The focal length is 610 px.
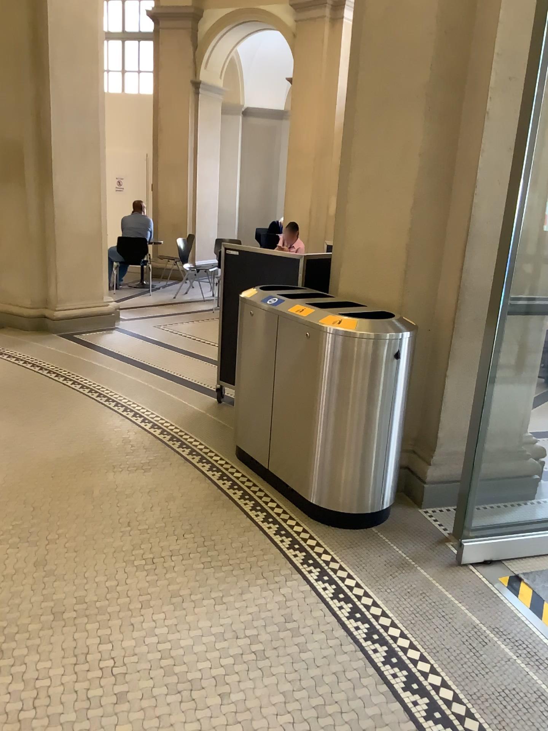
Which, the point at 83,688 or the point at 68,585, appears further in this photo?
the point at 68,585

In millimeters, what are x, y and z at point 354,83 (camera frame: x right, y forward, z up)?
(424, 3275, 1511)

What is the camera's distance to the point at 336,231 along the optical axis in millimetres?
3559

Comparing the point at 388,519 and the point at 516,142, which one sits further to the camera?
the point at 388,519

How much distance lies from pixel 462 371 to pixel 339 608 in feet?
4.40

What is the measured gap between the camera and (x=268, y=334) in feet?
10.3

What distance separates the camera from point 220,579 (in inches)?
98.3

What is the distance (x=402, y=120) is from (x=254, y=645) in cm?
251

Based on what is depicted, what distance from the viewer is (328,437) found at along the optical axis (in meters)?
2.84

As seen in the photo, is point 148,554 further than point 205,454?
No

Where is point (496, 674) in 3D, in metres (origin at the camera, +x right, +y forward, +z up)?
(0.76, 2.09, -1.07)

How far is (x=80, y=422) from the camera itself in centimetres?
403

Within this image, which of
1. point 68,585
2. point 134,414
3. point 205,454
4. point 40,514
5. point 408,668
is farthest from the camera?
point 134,414

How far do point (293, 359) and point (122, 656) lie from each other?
1.49 meters

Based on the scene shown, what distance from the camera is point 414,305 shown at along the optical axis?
317 cm

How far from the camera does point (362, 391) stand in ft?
8.91

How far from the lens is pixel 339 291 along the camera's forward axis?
356 centimetres

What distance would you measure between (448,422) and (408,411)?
10.4 inches

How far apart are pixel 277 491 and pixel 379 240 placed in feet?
4.78

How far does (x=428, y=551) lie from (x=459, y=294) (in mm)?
1241

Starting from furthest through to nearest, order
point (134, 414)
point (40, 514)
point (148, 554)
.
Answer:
point (134, 414), point (40, 514), point (148, 554)

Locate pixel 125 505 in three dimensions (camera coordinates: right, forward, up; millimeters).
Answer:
(-744, 3023, -706)

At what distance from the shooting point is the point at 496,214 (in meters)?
2.55
